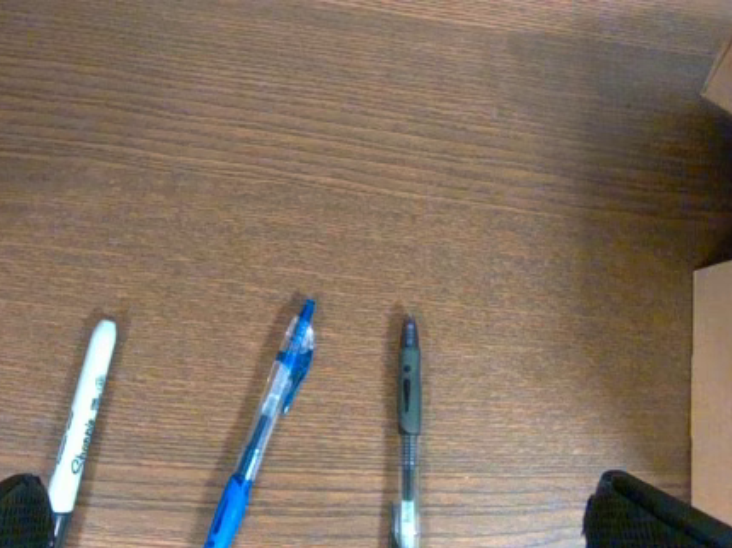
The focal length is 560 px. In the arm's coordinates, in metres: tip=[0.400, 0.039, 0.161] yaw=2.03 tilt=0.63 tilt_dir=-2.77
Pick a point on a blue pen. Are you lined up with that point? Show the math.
Blue pen: at (298, 346)
Spot straight below the gripper: (301, 438)
Offset right in the image ≈ -0.002 m
Offset up in the image ≈ 0.043 m
Image right, in the arm's axes = (cos(yaw), sin(yaw)) = (cos(2.03), sin(2.03)) = (-0.443, 0.896)
Image up, in the arm's axes = (-sin(yaw), cos(yaw)) = (-0.896, -0.443)
Move = offset right · image right + offset up · image up = -0.002 · (-0.443, 0.896) + 0.043 · (-0.896, -0.443) = (-0.038, -0.021) m
Target = tip + move = (0.400, 0.039) + (-0.038, -0.021) = (0.362, 0.018) m
Distance to move = √((-0.038)² + (-0.021)²) = 0.043 m
Lined up (within 0.02 m)? 0.043 ≥ 0.02, so no
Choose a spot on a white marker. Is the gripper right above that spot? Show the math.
White marker: at (79, 434)
Spot straight below the gripper: (301, 438)
Offset right in the image ≈ -0.100 m
Offset up in the image ≈ 0.001 m
Image right, in the arm's axes = (cos(yaw), sin(yaw)) = (cos(2.03), sin(2.03)) = (-0.443, 0.896)
Image up, in the arm's axes = (-sin(yaw), cos(yaw)) = (-0.896, -0.443)
Move = offset right · image right + offset up · image up = -0.100 · (-0.443, 0.896) + 0.001 · (-0.896, -0.443) = (0.043, -0.090) m
Target = tip + move = (0.400, 0.039) + (0.043, -0.090) = (0.443, -0.051) m
Distance to move = √(0.043² + (-0.090)²) = 0.100 m
Lined up (within 0.02 m)? 0.100 ≥ 0.02, so no
